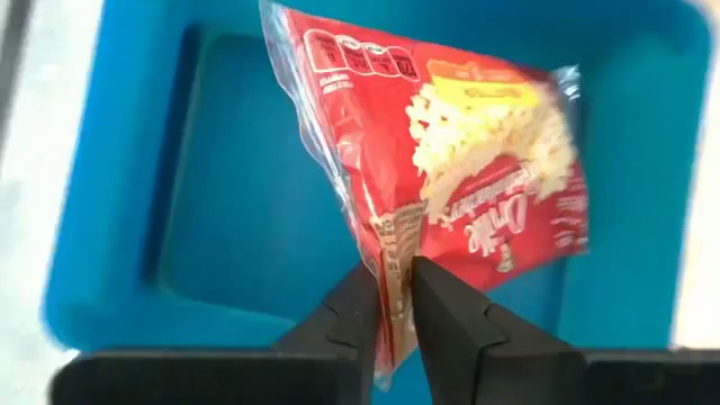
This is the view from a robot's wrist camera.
the blue tray located at <206, 245> distance along gripper axis: 10.1 centimeters
required lateral move for the blue tray located at <206, 245>: left
